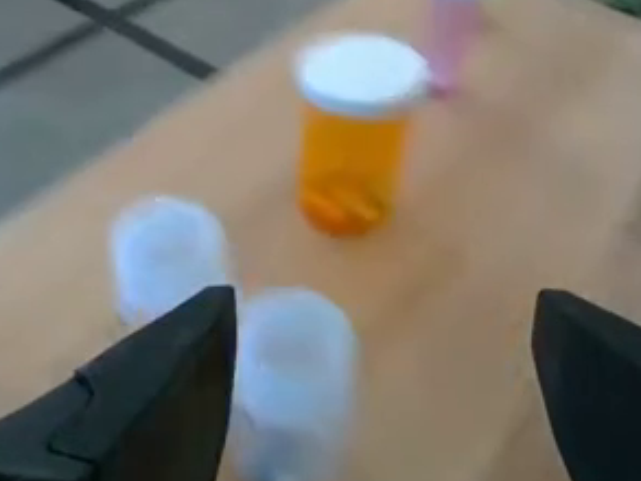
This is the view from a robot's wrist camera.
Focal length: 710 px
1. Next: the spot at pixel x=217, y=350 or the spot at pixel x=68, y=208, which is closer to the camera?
the spot at pixel x=217, y=350
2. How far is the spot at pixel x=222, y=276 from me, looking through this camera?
roughly 21.5 cm
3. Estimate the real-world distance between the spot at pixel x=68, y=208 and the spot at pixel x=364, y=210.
roughly 11.8 cm
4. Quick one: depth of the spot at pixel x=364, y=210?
roughly 28.3 cm
